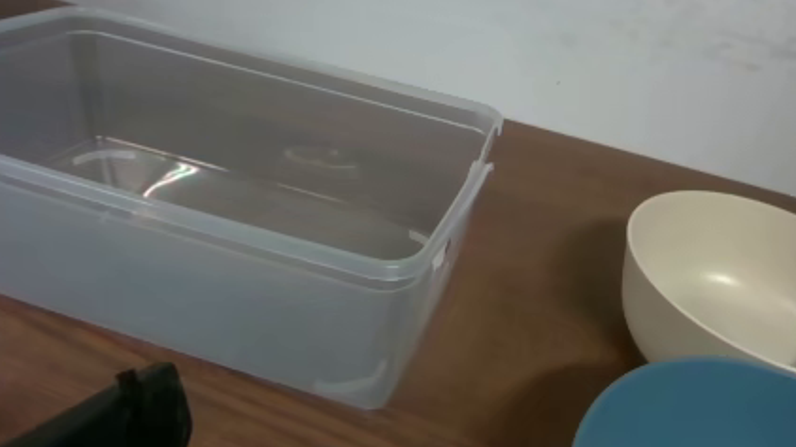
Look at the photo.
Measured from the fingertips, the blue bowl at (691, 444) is 9.0 inches away.
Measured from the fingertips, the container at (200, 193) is 15.5 inches away.
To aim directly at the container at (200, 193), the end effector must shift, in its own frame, down.
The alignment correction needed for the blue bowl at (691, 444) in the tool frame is 3.7 inches to the right and 6.3 inches down.
